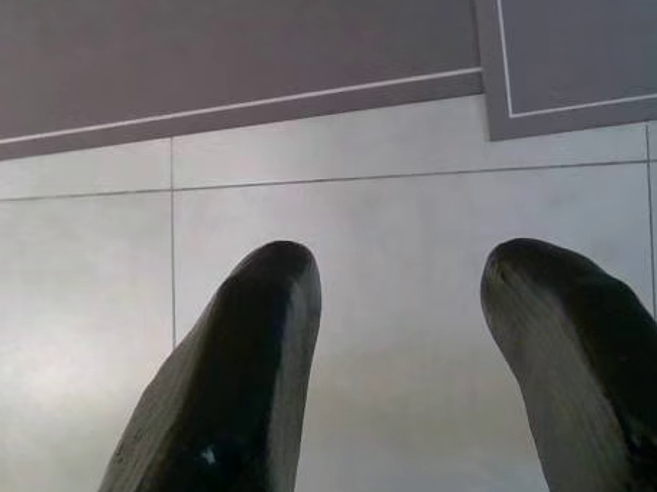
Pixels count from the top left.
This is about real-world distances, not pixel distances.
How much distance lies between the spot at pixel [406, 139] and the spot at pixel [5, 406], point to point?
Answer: Around 72.9 centimeters, point to point.
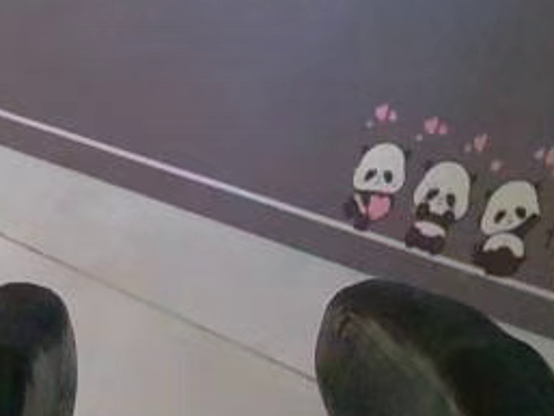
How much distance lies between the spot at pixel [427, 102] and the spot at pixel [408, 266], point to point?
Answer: Around 12.3 centimeters, point to point.
